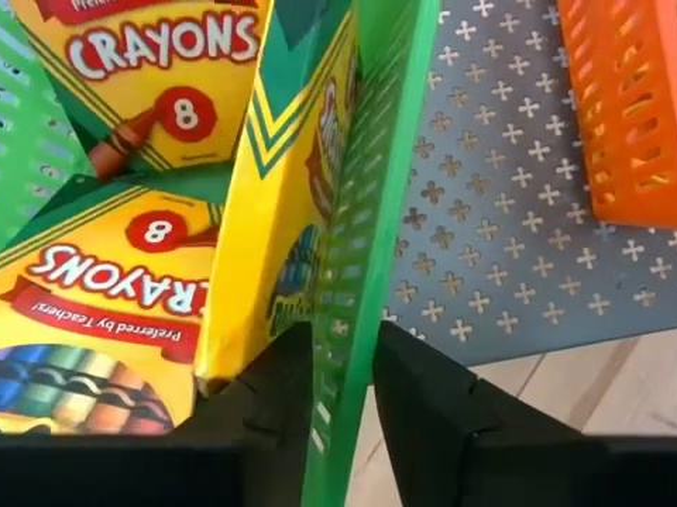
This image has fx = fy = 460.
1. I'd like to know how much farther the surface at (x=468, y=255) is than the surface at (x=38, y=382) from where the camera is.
68 mm
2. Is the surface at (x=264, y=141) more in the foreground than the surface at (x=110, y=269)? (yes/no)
Yes
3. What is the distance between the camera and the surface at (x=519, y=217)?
155 mm
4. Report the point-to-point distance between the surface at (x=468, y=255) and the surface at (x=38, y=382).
124 mm
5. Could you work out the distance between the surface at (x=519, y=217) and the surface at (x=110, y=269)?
125 mm
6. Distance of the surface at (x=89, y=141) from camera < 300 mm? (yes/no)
Yes
